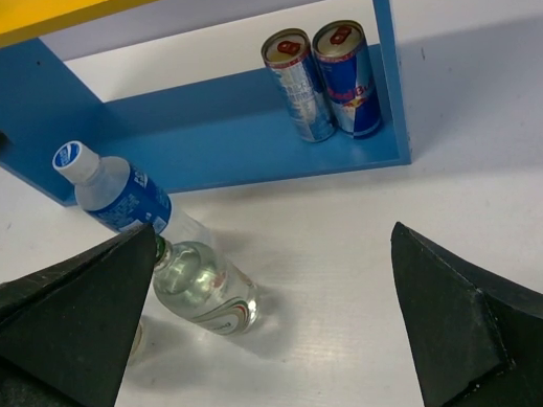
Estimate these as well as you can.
Operator: How much distance separates the camera from point 216,35?
Robot: around 71.3 centimetres
Operator: How much distance separates the camera from point 249,49?
Robot: around 65.9 centimetres
Operator: How much distance separates the camera from point 337,176?
Robot: around 48.8 centimetres
Operator: How much distance separates the camera from point 145,324?
Robot: around 48.2 centimetres
Operator: How much distance separates the camera from point 109,171?
Robot: around 36.7 centimetres
Operator: How much distance separates the camera from point 393,180?
Robot: around 45.8 centimetres
